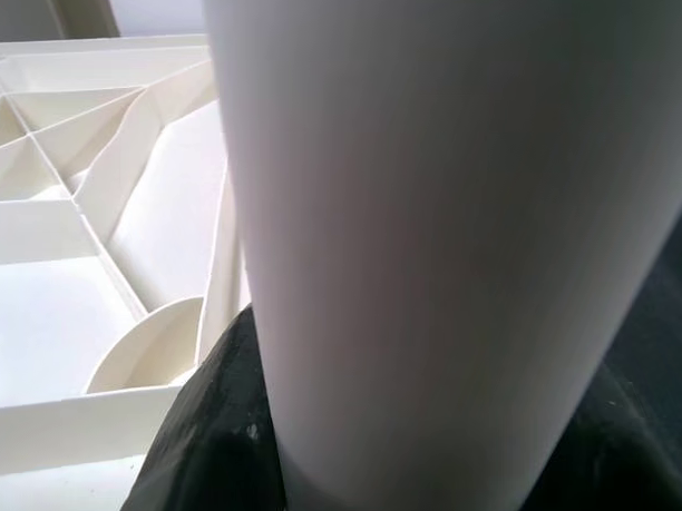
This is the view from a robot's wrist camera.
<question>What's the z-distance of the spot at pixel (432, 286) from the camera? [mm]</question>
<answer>50 millimeters</answer>
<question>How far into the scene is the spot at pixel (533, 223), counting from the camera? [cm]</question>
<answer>4.6 centimeters</answer>
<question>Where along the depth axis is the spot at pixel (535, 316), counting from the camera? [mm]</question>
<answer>52 millimeters</answer>
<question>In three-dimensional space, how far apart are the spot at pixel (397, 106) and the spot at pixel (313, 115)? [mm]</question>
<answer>9 millimeters</answer>
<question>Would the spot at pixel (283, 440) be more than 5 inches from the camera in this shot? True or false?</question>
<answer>false</answer>
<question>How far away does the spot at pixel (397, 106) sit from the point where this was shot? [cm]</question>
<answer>4.2 centimeters</answer>
